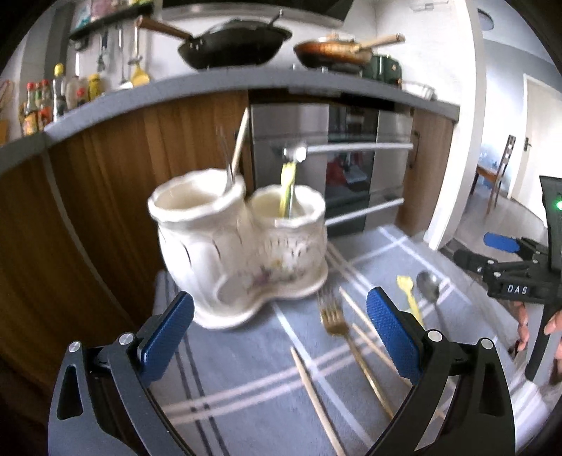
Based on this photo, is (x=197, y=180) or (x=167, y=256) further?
(x=197, y=180)

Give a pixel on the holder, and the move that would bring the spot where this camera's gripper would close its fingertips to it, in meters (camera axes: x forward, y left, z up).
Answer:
[225,253], offset (0.034, 0.043, 0.018)

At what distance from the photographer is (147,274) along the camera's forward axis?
49.2cm

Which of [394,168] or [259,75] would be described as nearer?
[259,75]

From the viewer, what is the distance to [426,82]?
2.512 ft

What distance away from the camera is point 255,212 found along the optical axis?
0.218 meters

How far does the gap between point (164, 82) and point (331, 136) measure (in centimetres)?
41.8

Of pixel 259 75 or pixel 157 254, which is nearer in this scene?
pixel 259 75

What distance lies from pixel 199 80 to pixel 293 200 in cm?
29.5

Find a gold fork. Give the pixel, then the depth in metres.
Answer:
(335,321), 0.233 metres

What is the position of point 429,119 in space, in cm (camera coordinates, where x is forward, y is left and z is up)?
(64.5, -61.1, 46.1)

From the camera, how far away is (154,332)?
0.070 metres

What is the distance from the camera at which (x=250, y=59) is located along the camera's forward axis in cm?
50.7

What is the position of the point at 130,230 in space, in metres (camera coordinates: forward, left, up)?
(0.417, 0.352, 0.002)

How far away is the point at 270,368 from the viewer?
0.622ft

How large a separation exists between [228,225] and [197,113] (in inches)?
12.90

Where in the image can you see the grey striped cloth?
(246, 368)

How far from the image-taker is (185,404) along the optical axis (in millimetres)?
146

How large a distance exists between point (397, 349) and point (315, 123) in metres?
0.518

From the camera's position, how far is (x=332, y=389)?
0.166 metres
